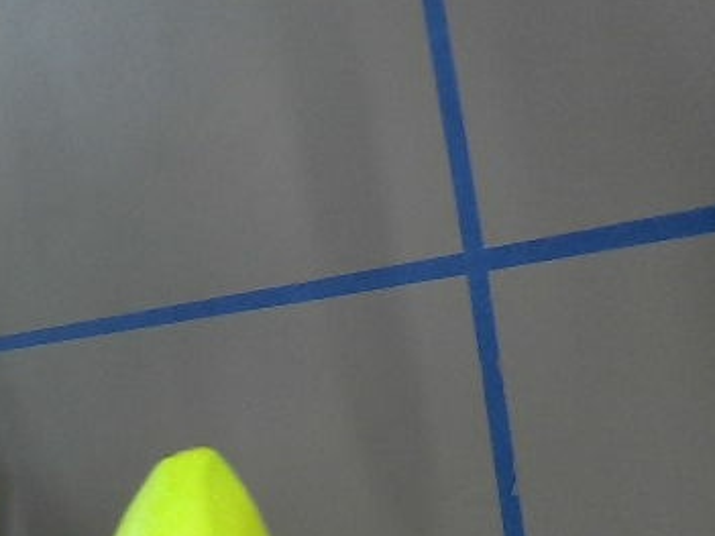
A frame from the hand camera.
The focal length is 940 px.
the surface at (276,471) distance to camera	0.485 m
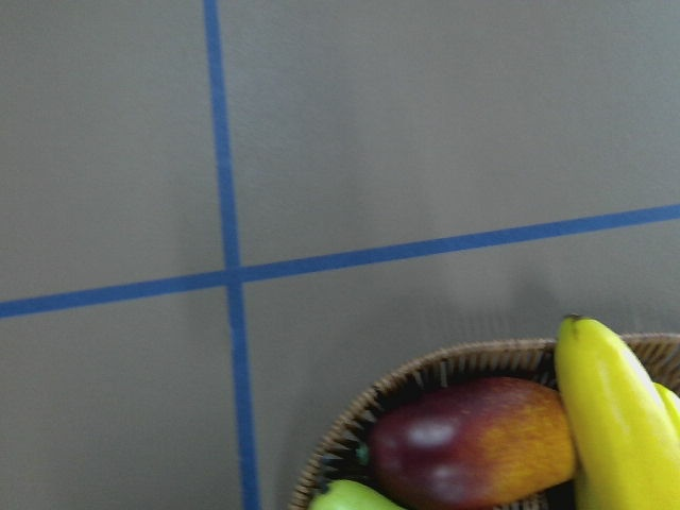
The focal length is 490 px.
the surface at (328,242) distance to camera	0.319 m
